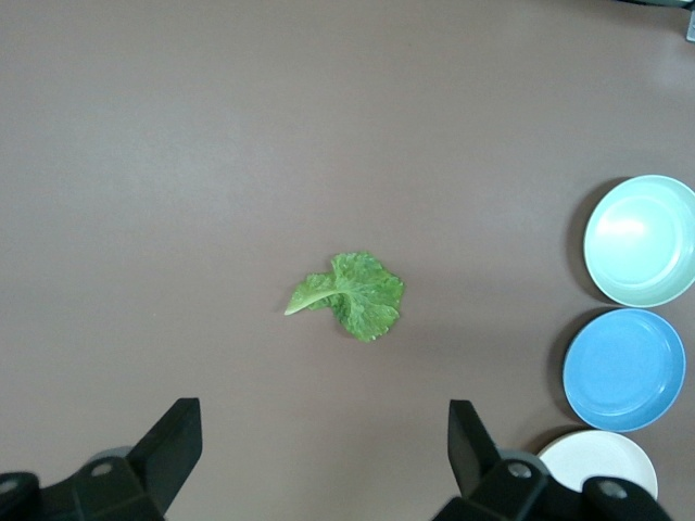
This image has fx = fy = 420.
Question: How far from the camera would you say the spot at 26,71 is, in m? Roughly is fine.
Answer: 0.56

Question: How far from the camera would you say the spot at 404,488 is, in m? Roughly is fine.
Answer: 0.67

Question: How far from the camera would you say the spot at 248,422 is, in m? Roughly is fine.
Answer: 0.64

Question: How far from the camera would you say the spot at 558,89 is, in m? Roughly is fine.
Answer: 0.62

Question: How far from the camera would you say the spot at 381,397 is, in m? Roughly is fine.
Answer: 0.65

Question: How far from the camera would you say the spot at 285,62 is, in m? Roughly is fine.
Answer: 0.59

